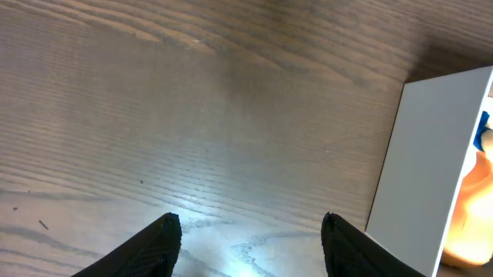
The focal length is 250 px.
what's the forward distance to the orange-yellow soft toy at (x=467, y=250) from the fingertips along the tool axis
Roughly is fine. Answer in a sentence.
Looking down the gripper's axis, the fingertips are behind the orange-yellow soft toy at (x=467, y=250) by 0.13 m.

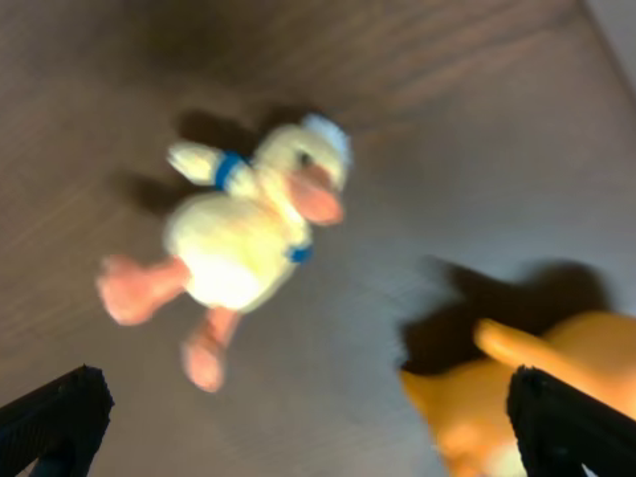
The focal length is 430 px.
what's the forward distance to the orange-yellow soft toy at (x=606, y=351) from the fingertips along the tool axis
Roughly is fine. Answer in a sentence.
Looking down the gripper's axis, the fingertips are behind the orange-yellow soft toy at (x=606, y=351) by 0.10 m.

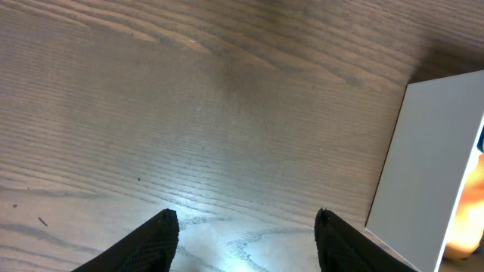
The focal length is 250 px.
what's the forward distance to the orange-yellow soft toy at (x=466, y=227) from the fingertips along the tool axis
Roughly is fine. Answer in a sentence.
Looking down the gripper's axis, the fingertips are behind the orange-yellow soft toy at (x=466, y=227) by 0.14 m.

